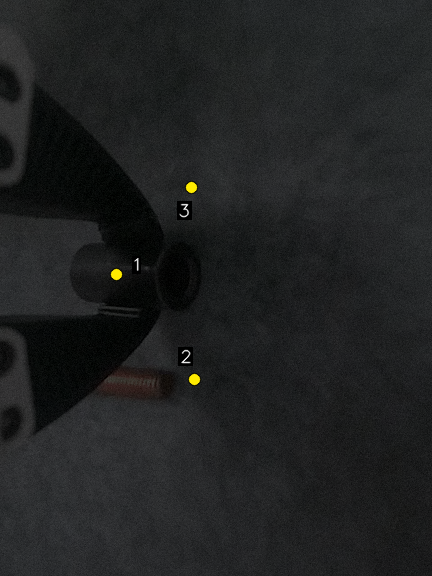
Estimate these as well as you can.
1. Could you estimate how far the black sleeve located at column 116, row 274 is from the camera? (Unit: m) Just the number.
0.111
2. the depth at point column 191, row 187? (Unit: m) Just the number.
0.120
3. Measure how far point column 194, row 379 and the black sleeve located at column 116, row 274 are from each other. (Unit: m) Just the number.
0.040
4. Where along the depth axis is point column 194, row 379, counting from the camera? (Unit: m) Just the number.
0.124
